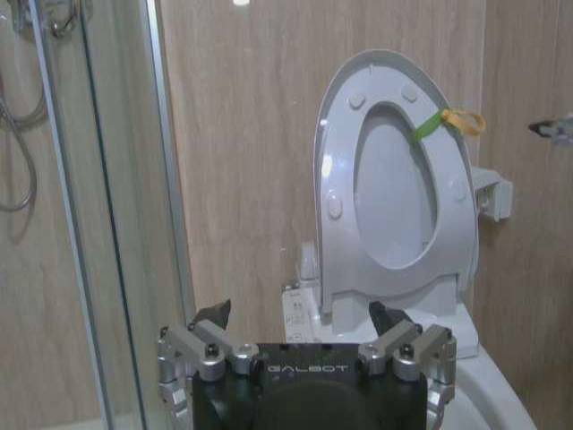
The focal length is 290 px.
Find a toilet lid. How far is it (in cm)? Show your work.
Location: (397, 217)
Opposite edges: (315, 183), (470, 176)
Span in pixels = sqrt((470 - 315)**2 + (183 - 176)**2) = 155 px
Real span ~ 37.1 cm
Depth = focal length * real span / span in pixels = 290 * 37.1 / 155 = 69.4 cm
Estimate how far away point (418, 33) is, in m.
0.975
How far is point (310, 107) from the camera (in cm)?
98.7
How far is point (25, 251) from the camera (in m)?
0.955
